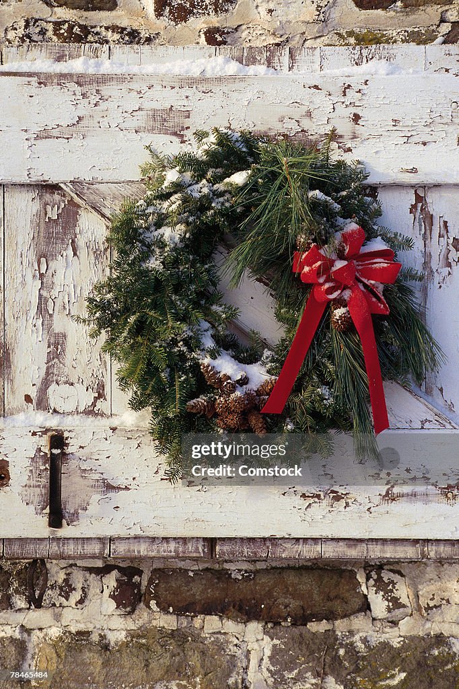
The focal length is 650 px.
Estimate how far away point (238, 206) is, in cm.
110.7
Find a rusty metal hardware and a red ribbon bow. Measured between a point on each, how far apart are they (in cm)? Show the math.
Rusty metal hardware: pixel (55, 480), depth ≈ 119.0 cm
Red ribbon bow: pixel (359, 301), depth ≈ 107.6 cm
Gap across the image ≈ 62.5 cm
Depth gap = 119.0 − 107.6 = 11.4 cm
Distance = √(gap across the image² + depth gap²) = √(62.5² + 11.4²) = 63.5 cm
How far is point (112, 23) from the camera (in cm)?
120.4
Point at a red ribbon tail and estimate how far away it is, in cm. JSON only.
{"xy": [369, 357], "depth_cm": 107.7}
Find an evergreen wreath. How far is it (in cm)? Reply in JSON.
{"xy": [198, 318], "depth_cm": 109.8}
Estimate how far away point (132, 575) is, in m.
1.241
